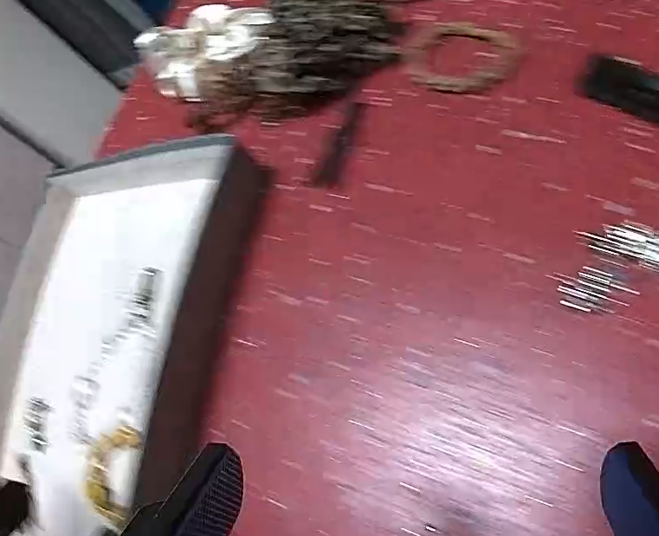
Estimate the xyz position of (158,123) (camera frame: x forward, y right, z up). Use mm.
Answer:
(383, -133, 110)

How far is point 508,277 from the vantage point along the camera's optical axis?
0.20 m

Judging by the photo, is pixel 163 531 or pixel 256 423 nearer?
pixel 163 531

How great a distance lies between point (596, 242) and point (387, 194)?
10.0 centimetres

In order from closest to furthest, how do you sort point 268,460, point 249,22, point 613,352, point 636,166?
point 613,352 → point 636,166 → point 268,460 → point 249,22

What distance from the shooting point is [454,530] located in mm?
174

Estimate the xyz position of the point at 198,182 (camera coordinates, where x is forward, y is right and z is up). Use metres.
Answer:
(0.317, -0.081, 0.052)

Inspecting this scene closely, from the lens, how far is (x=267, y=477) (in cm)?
22.0

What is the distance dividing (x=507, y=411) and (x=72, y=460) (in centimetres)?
25.6

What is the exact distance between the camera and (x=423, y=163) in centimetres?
24.7

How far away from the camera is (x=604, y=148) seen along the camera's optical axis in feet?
0.67

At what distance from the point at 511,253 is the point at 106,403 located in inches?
9.22

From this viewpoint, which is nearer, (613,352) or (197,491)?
(197,491)

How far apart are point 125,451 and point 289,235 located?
0.15m

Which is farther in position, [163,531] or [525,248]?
[525,248]

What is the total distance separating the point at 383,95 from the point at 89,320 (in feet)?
0.75

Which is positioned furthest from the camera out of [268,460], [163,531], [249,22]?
[249,22]

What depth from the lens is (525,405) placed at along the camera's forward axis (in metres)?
0.18

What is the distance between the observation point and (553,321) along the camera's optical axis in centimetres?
18.7

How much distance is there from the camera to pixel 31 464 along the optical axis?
30.8 cm

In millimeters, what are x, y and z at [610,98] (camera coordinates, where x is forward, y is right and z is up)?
(207, 123, 80)

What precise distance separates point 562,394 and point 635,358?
0.03 meters

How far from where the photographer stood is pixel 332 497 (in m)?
0.20
